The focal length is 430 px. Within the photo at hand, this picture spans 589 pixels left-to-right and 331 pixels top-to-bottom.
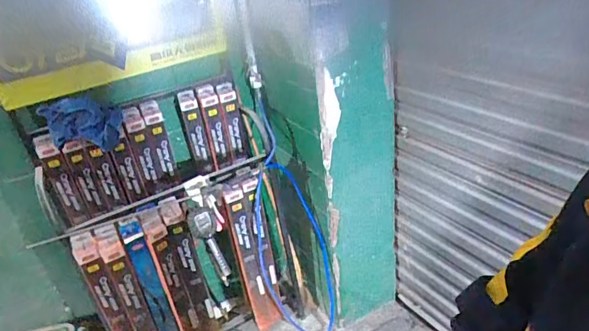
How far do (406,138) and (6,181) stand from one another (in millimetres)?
1384

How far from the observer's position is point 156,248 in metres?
1.362

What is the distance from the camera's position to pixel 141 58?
5.114ft

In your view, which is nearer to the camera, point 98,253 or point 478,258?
point 98,253

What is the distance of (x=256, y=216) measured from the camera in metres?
1.545

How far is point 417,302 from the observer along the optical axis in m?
1.918

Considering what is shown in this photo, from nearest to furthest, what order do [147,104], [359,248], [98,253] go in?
1. [98,253]
2. [147,104]
3. [359,248]

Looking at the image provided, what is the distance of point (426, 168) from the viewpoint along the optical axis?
1.695 m

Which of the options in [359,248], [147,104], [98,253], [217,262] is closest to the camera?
[98,253]

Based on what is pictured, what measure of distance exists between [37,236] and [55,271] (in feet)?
0.507

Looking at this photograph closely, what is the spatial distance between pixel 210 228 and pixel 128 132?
443mm

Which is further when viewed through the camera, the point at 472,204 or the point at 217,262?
the point at 472,204

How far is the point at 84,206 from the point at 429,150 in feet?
4.159

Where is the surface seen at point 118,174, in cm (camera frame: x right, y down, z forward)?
(-60.1, 3.2, 146.0)

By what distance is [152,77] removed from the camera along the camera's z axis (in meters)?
1.592

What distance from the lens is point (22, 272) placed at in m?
1.532

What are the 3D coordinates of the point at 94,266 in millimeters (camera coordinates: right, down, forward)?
(-586, 295, 1257)

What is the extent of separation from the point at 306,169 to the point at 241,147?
28.9cm

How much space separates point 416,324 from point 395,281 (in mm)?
218

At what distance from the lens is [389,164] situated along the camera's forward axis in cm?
159.9

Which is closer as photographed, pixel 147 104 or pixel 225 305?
pixel 147 104

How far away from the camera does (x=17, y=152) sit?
1.372m

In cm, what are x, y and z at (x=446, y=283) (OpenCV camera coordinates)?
(67.1, 52.2, 189.6)
